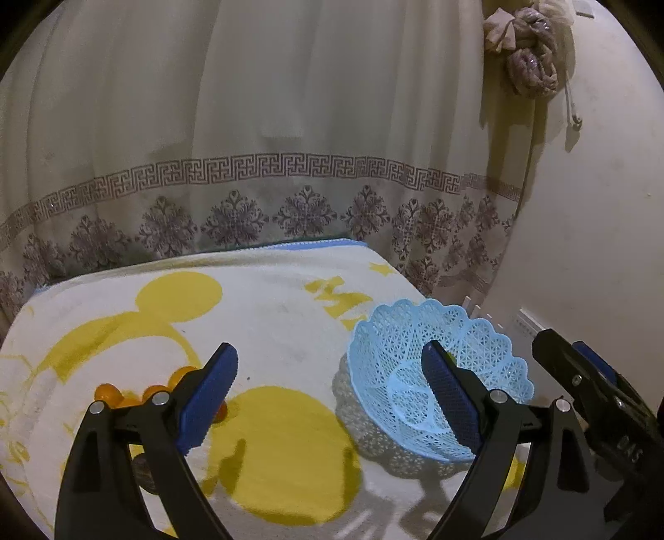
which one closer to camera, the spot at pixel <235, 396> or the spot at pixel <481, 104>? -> The spot at pixel <235, 396>
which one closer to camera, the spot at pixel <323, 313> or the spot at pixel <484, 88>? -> The spot at pixel <323, 313>
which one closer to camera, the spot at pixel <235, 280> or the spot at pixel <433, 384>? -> The spot at pixel <433, 384>
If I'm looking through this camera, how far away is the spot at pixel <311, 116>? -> 43.9 cm
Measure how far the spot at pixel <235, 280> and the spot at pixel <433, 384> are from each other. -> 36.7 cm
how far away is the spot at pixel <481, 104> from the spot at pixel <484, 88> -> 6.3 cm
